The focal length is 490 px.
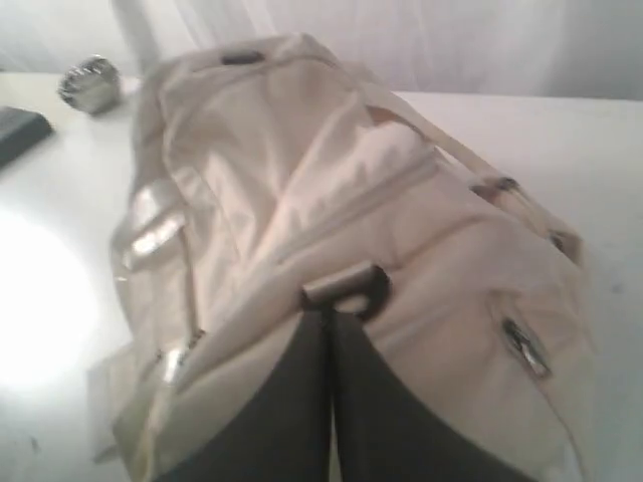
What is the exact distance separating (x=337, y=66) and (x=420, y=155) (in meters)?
0.204

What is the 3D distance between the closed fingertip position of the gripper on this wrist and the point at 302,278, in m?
0.128

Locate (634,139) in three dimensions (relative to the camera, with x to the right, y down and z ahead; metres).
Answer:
(0.369, -0.094, 0.588)

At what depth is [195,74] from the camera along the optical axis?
0.448 metres

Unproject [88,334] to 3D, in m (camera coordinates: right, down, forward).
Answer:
(-0.244, 0.122, 0.526)

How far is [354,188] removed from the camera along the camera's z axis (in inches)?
10.49

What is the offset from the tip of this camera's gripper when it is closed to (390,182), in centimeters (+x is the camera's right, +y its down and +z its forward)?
(3.6, -5.3, 14.8)

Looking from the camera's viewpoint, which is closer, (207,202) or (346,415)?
(346,415)

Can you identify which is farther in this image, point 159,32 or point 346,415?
point 159,32

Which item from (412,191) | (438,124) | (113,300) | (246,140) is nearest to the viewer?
(412,191)

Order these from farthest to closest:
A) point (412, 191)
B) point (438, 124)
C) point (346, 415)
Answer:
point (438, 124)
point (412, 191)
point (346, 415)

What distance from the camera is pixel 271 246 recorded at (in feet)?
0.877

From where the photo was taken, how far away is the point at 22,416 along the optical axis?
1.537 ft

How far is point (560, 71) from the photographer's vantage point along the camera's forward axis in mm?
720

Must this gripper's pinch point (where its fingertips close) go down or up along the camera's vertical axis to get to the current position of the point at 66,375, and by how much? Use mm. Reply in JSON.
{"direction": "down", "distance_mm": 120}

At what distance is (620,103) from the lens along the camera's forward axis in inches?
25.42

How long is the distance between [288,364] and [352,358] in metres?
0.012

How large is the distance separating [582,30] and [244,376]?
0.664 meters

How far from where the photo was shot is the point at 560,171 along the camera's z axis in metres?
0.579

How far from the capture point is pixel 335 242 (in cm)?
25.7

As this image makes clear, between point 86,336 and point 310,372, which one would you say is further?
point 86,336

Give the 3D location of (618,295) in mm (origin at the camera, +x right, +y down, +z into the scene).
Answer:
(261, 68, 439)

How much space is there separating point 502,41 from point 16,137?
835 mm

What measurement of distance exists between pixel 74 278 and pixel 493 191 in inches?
19.96

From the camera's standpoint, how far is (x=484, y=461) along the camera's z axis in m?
0.062

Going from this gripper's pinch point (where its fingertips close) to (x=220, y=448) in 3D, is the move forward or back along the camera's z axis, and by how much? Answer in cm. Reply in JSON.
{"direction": "back", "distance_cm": 5.3}

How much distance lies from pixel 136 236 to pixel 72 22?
0.986m
